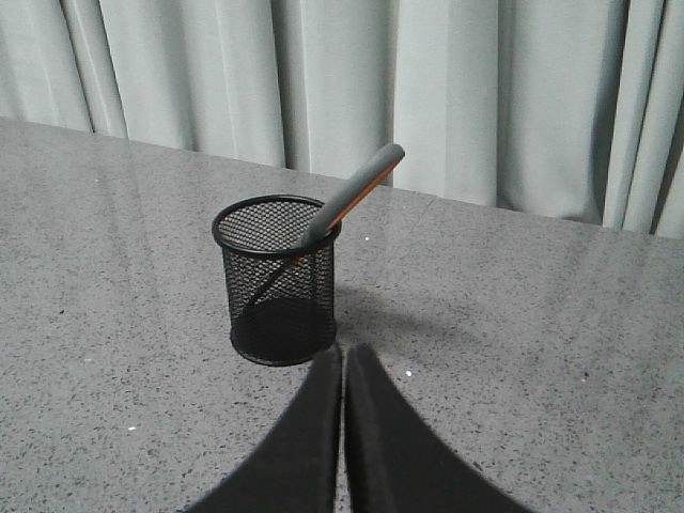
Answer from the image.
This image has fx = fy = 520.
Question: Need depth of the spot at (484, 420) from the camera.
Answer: 0.338 meters

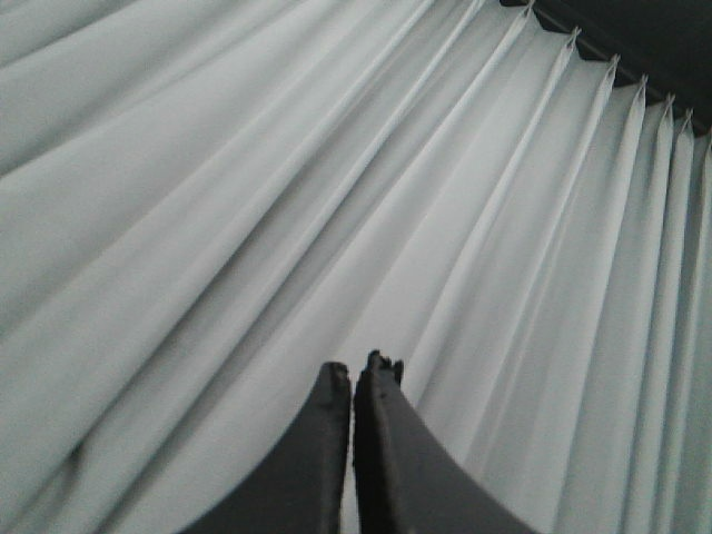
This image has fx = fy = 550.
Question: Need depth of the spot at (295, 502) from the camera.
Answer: 0.066 meters

